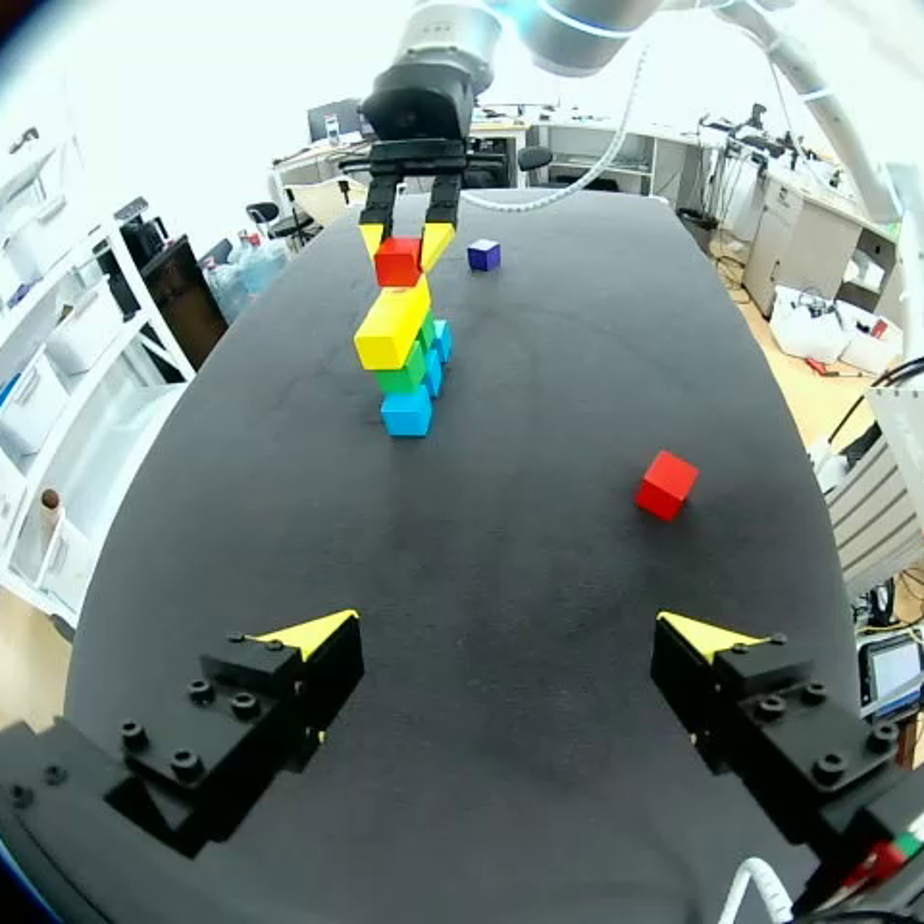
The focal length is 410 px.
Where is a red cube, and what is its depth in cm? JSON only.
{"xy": [665, 489], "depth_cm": 24.8}
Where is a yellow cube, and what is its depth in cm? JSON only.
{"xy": [385, 335], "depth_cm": 25.6}
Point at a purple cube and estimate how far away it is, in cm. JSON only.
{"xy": [484, 251], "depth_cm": 45.0}
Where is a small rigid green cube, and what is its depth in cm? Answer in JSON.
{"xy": [403, 380], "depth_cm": 29.0}
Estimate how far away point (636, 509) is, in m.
0.273
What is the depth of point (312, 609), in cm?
23.7
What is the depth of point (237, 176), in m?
1.666
